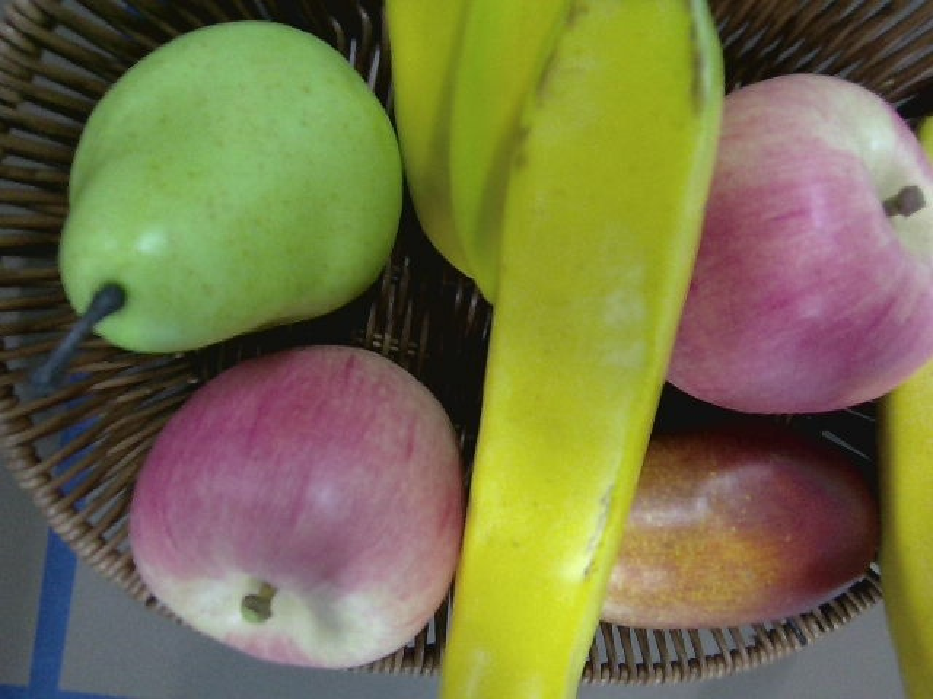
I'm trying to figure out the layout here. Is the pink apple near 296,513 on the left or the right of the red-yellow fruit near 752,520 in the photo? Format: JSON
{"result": "left"}
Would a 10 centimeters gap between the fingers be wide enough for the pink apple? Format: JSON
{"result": true}
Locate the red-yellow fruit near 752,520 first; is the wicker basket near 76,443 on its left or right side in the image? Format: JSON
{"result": "left"}
